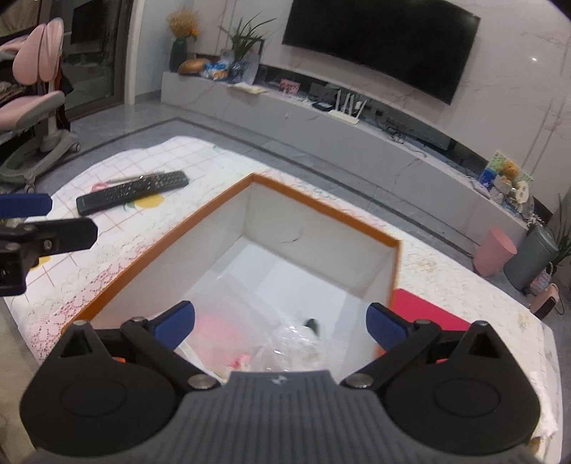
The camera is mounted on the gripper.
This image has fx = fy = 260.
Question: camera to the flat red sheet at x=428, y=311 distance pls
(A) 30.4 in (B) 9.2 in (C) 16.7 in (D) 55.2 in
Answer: B

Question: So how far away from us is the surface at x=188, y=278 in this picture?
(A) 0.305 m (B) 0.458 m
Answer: A

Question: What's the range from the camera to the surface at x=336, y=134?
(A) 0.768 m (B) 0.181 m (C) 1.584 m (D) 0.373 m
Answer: C

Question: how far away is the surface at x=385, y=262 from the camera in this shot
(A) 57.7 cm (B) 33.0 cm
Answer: B

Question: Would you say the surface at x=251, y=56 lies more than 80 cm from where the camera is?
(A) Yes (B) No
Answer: A

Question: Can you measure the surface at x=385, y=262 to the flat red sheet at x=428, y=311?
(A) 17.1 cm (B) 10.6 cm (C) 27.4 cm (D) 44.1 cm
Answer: B

